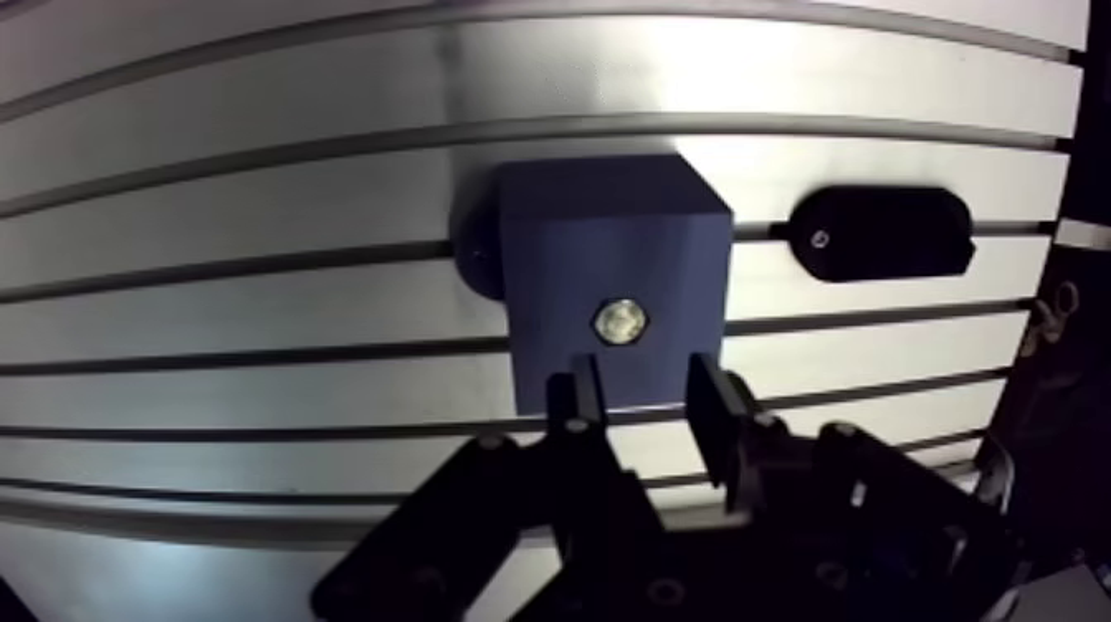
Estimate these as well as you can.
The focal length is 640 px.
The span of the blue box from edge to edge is 7.3 centimeters.
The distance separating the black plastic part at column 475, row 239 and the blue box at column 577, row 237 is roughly 7.2 centimeters.
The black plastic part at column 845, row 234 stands 3.6 centimeters high.
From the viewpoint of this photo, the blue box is 19.5 centimeters away.
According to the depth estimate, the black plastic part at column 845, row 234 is 25.7 centimeters from the camera.
